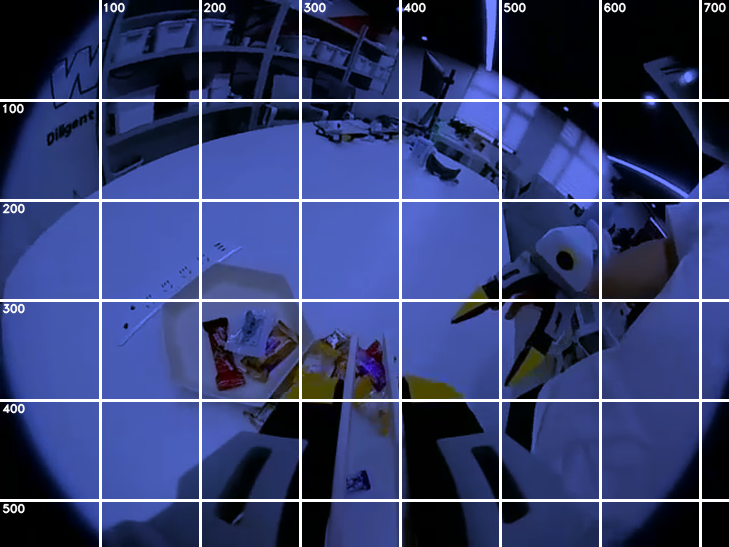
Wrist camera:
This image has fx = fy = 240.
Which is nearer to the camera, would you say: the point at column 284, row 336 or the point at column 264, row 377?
the point at column 264, row 377
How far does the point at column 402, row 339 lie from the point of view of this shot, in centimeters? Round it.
37 centimetres
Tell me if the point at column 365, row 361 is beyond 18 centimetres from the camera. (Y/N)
Y
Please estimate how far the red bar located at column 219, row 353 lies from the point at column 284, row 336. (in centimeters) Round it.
9 centimetres
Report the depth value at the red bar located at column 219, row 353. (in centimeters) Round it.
24 centimetres
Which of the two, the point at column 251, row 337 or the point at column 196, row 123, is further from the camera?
the point at column 196, row 123
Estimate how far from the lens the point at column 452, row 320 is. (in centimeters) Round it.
24 centimetres
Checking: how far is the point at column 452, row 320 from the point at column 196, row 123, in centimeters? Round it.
277 centimetres
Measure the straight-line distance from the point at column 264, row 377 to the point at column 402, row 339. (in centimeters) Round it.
22 centimetres
